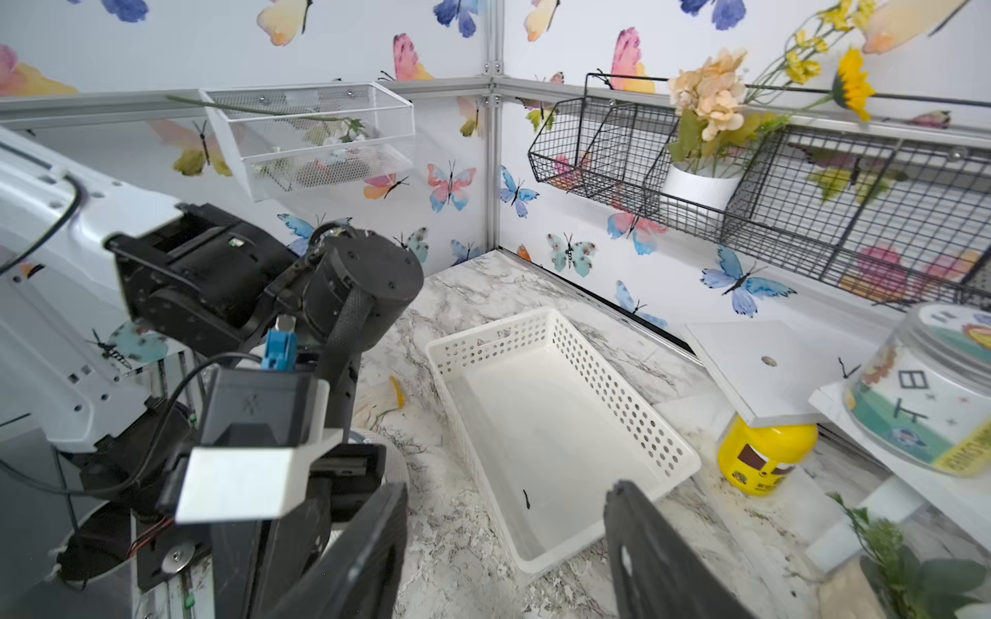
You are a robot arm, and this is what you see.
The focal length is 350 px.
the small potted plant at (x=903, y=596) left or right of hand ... right
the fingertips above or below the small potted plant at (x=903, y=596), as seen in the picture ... above
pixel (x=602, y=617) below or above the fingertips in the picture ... below
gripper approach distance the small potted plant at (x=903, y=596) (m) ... 0.103
